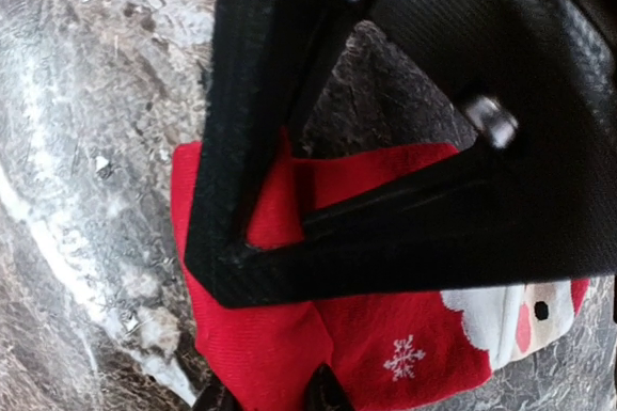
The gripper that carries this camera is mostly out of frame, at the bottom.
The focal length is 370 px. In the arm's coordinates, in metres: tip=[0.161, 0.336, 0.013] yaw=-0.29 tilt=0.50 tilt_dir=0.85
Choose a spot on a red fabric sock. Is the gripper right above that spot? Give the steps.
Red fabric sock: pixel (408, 350)
Spot straight below the gripper: (270, 400)
Gap right in the picture ≈ 0.042 m
Gap up in the picture ≈ 0.010 m
Picture right, in the arm's axes = (cos(yaw), sin(yaw)) = (cos(-0.29), sin(-0.29)) = (0.958, -0.286)
Picture up, in the arm's axes = (-sin(yaw), cos(yaw)) = (0.286, 0.958)
Move = gap right × picture right + gap up × picture up = 0.042 × (0.958, -0.286) + 0.010 × (0.286, 0.958) = (0.043, -0.002) m
Target = tip + move = (0.161, 0.336) + (0.043, -0.002) = (0.204, 0.334) m
Distance to move = √(0.043² + (-0.002)²) = 0.043 m
Lined up (within 0.02 m)? 0.043 ≥ 0.02, so no
